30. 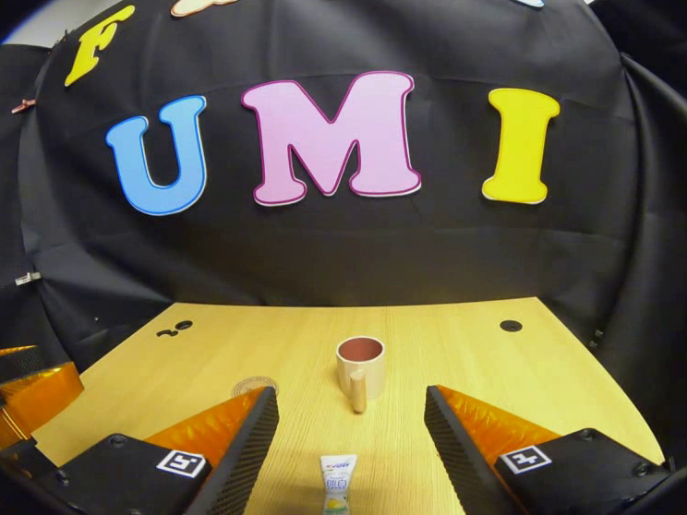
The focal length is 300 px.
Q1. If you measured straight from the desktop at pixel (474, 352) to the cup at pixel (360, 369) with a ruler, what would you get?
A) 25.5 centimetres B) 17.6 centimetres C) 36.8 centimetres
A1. A

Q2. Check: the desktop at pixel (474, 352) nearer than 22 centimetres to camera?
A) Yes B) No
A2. B

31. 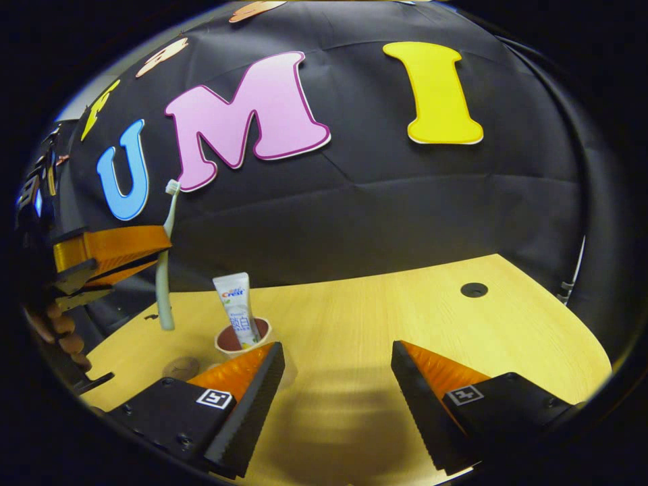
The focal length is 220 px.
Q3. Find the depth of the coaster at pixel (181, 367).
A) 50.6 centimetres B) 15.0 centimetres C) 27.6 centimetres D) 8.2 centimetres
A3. C

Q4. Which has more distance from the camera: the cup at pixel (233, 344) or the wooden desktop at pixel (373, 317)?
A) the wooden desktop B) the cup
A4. A

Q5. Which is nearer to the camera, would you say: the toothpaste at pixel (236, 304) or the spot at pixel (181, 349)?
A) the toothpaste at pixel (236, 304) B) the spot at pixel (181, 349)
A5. A

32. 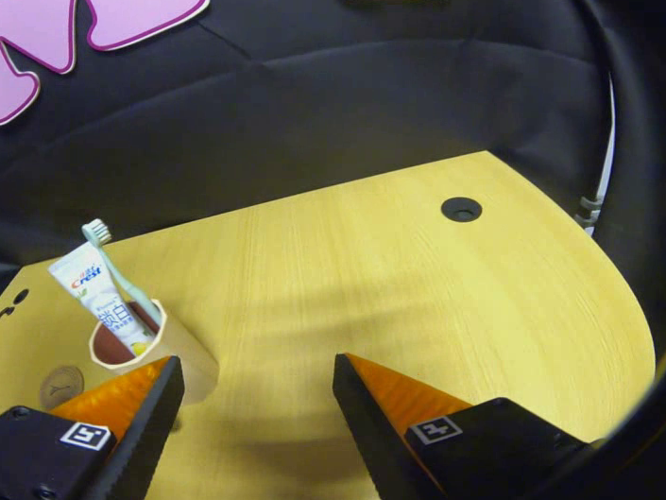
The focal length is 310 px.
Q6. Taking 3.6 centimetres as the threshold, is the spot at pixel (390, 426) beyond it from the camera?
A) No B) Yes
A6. B

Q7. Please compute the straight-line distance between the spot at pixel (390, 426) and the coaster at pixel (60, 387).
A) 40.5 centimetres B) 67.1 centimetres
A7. A

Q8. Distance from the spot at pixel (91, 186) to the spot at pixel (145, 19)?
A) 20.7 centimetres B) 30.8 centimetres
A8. B

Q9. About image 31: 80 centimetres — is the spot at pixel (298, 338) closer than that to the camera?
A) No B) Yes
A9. B

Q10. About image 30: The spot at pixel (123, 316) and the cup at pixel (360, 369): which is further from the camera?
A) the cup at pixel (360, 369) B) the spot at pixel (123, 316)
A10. B

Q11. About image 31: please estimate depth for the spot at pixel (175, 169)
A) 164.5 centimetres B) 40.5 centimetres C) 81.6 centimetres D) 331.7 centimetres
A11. B

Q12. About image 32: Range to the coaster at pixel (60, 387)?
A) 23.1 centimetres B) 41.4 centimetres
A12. A

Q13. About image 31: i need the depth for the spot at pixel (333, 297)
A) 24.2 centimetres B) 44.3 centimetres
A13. B

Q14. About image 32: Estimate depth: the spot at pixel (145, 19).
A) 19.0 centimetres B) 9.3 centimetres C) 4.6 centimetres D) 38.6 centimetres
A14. A

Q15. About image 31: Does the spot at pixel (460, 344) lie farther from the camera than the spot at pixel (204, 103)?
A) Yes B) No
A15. B

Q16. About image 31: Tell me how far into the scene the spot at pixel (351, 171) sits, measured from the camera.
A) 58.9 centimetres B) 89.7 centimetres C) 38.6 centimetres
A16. C

